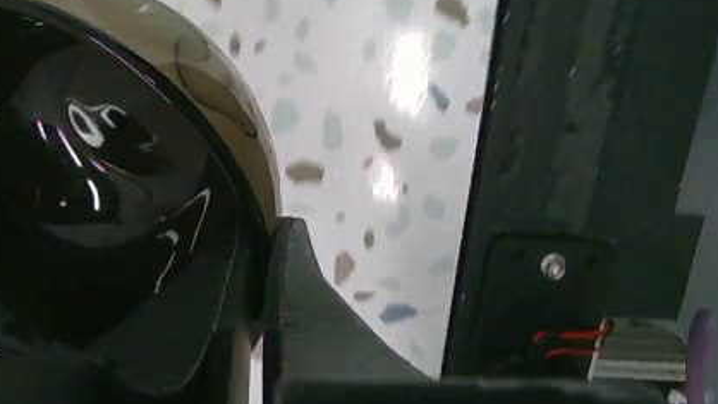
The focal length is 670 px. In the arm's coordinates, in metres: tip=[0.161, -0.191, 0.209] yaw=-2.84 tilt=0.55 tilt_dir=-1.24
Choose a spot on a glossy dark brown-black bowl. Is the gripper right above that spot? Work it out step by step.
Glossy dark brown-black bowl: pixel (33, 181)
Spot straight below the gripper: (286, 53)
Gap right in the image ≈ -0.062 m
Gap up in the image ≈ -0.001 m
Image right, in the arm's axes = (cos(yaw), sin(yaw)) = (cos(-2.84), sin(-2.84)) = (-0.955, -0.297)
Image up, in the arm's axes = (-sin(yaw), cos(yaw)) = (0.297, -0.955)
Move = gap right × image right + gap up × image up = -0.062 × (-0.955, -0.297) + (-0.001) × (0.297, -0.955) = (0.059, 0.019) m
Goal = tip + move = (0.161, -0.191) + (0.059, 0.019) = (0.220, -0.172) m
Length of the move = √(0.059² + 0.019²) = 0.062 m
Lined up (within 0.02 m)? 0.062 ≥ 0.02, so no
